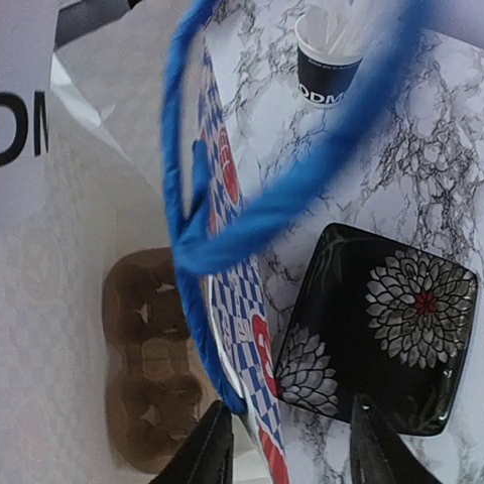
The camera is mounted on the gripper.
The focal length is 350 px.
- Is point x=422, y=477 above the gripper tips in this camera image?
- No.
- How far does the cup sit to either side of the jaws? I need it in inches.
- About 1.8 inches to the right.
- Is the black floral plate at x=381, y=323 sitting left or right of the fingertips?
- My answer: right.
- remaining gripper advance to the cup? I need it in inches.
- Close to 13.8 inches.
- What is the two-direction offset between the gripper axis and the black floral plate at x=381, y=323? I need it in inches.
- The gripper should go 3.9 inches to the right and 5.7 inches down.
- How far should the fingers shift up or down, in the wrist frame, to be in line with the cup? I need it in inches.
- Looks like 3.8 inches up.
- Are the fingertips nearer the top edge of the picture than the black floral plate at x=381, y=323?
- No.
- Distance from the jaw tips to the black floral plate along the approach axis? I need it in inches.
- Around 8.4 inches to go.
